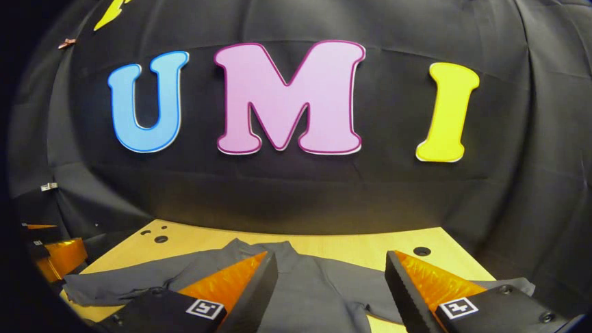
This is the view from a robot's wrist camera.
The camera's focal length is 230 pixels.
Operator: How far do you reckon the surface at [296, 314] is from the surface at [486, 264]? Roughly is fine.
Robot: Straight line: 774 millimeters.
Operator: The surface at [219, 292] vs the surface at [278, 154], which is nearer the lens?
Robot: The surface at [219, 292], it seems.
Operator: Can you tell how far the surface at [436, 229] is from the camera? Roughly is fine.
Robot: I'd say 634 millimeters.
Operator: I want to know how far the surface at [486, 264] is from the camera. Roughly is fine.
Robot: 520 millimeters, roughly.
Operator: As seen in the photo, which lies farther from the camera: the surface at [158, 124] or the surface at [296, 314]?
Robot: I'd go with the surface at [158, 124].
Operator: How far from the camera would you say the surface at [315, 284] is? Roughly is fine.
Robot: Its depth is about 359 millimeters.
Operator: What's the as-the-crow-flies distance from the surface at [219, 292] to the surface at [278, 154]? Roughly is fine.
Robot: ~478 millimeters
